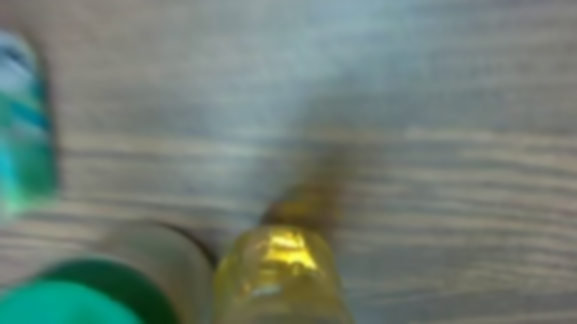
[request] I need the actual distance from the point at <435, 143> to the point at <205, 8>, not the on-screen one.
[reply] about 11.6 centimetres
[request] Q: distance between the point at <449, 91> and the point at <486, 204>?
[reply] about 5.2 centimetres
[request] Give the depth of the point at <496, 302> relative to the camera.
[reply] about 22.3 centimetres
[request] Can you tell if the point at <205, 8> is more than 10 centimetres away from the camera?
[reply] yes
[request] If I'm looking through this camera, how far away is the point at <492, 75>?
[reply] about 21.5 centimetres
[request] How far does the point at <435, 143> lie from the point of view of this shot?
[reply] about 21.9 centimetres
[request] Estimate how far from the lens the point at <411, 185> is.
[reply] about 22.1 centimetres
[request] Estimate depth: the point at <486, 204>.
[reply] about 21.9 centimetres
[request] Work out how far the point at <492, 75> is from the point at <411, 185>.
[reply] about 5.8 centimetres
